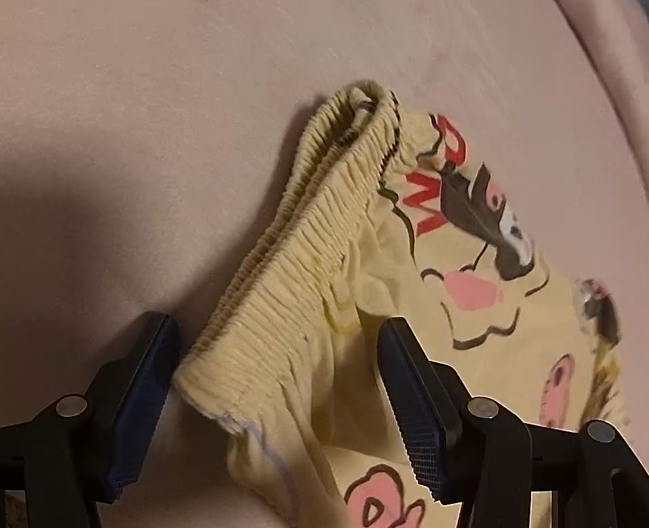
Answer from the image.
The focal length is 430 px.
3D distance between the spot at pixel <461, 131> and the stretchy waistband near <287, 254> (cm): 15.7
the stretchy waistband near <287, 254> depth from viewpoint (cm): 11.9
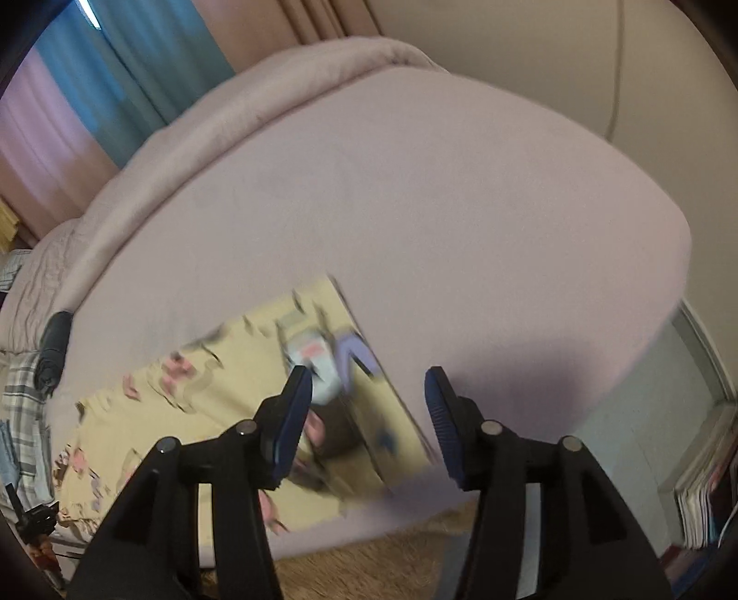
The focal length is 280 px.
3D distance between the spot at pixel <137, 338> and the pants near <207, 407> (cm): 18.9
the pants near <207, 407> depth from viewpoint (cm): 17.0
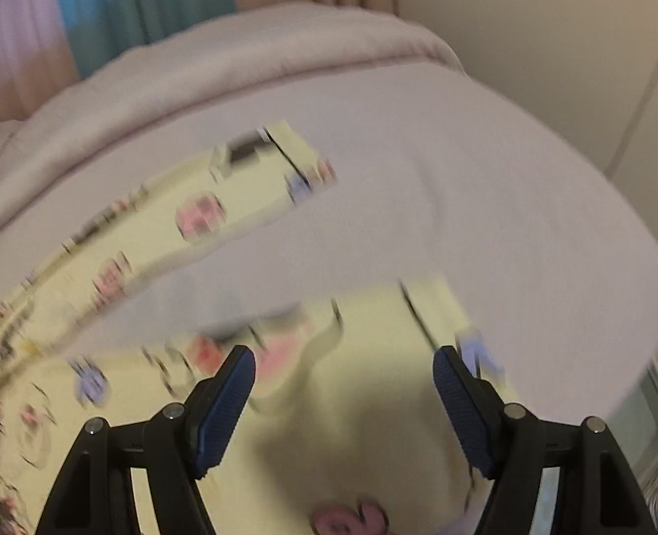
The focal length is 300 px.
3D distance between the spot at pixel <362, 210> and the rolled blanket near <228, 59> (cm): 43.7
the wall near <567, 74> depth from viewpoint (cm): 45.2
